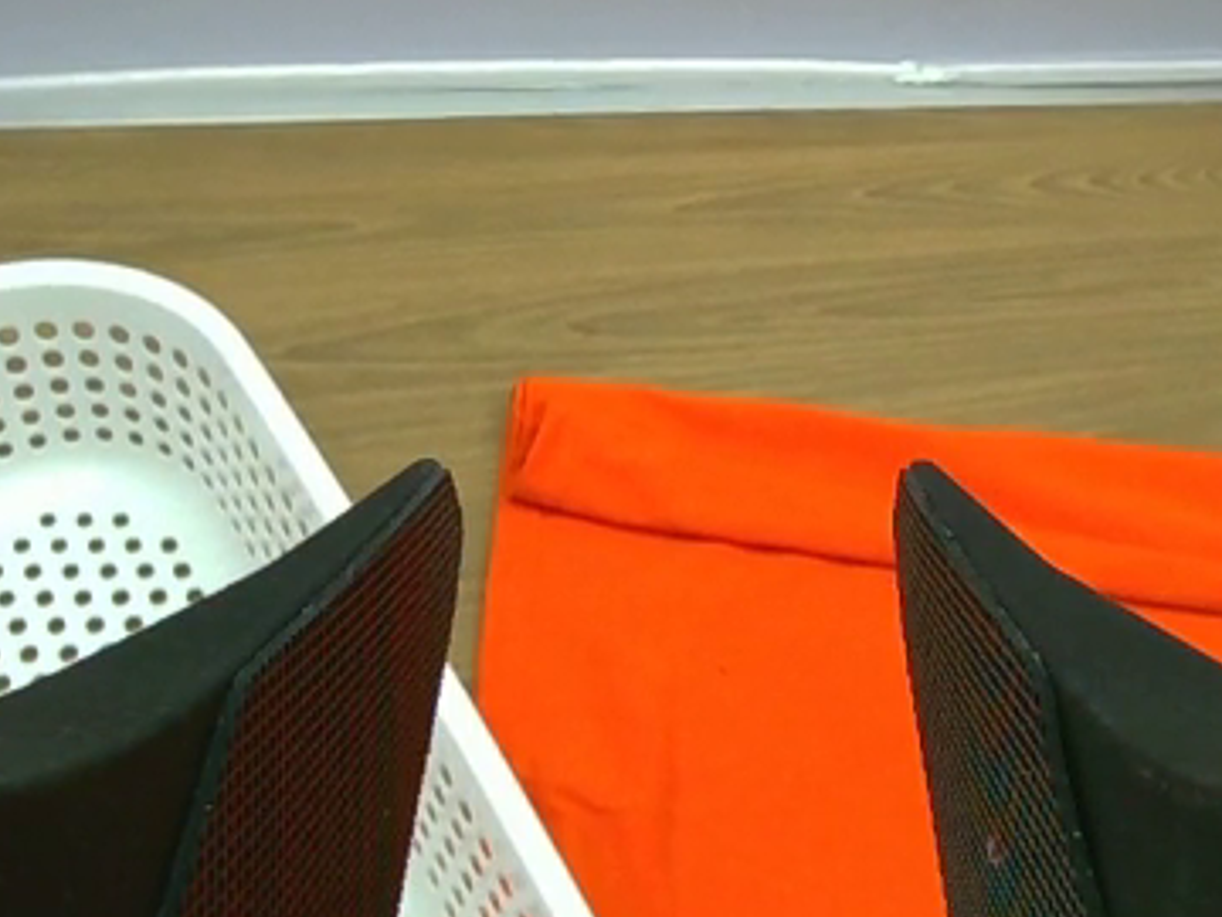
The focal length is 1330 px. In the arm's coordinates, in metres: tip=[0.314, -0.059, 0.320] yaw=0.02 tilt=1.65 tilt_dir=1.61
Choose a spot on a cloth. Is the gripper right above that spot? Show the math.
Cloth: pixel (697, 701)
Going straight down, the gripper lands: below the picture
Error right in the picture ≈ 0.044 m
Error up in the picture ≈ 0.136 m
Picture right, in the arm's axes = (cos(yaw), sin(yaw)) = (cos(0.02), sin(0.02)) = (1.000, 0.020)
Picture up, in the arm's axes = (-sin(yaw), cos(yaw)) = (-0.020, 1.000)
Move = error right * picture right + error up * picture up = 0.044 * (1.000, 0.020) + 0.136 * (-0.020, 1.000) = (0.041, 0.137) m
Target = tip + move = (0.314, -0.059) + (0.041, 0.137) = (0.355, 0.078) m
Distance to move = sqrt(0.041^2 + 0.137^2) = 0.143 m
Lined up (within 0.02 m)? 0.143 >= 0.02, so no
